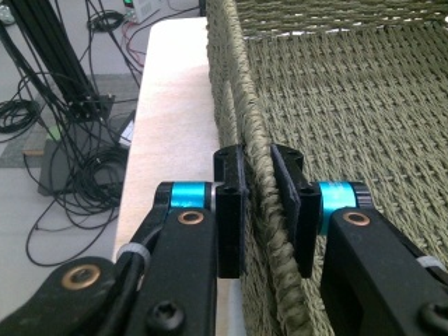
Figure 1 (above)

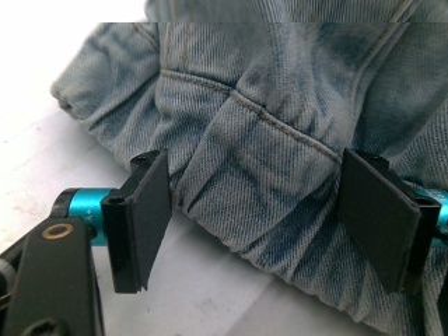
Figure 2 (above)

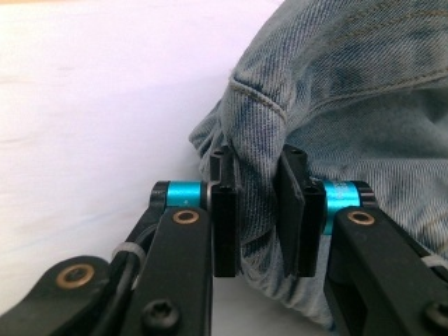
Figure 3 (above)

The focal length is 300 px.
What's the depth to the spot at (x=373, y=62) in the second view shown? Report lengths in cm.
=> 9.3 centimetres
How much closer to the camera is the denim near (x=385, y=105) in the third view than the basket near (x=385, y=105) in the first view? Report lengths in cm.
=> 10.4 centimetres
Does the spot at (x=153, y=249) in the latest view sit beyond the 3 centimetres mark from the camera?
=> yes
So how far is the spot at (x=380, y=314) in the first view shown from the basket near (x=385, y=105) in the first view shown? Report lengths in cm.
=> 23.9 centimetres
